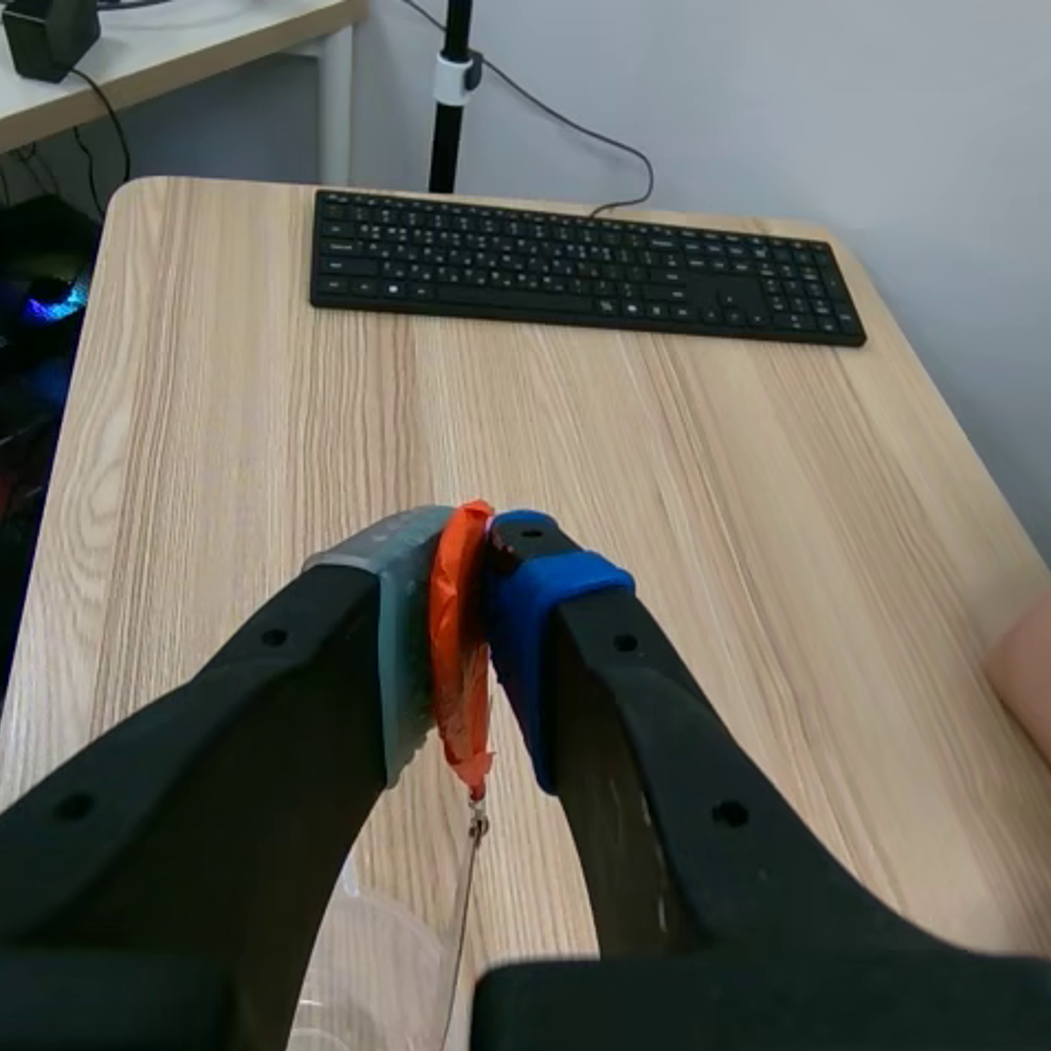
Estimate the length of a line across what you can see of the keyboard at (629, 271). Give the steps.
Actual size ≈ 40.8 cm
Edges: (312, 248), (847, 287)
Size in pixels = sqrt((847 - 312)^2 + (287 - 248)^2) = 536 px
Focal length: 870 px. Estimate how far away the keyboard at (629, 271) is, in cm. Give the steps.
Distance from the camera = focal length * actual size / size in pixels = 870 * 40.8 / 536 = 66.2 cm
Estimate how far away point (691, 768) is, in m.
0.071
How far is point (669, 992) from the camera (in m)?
0.043
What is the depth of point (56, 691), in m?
0.385
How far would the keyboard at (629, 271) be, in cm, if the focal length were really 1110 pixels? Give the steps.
Distance from the camera = focal length * actual size / size in pixels = 1110 * 40.8 / 536 = 84.5 cm
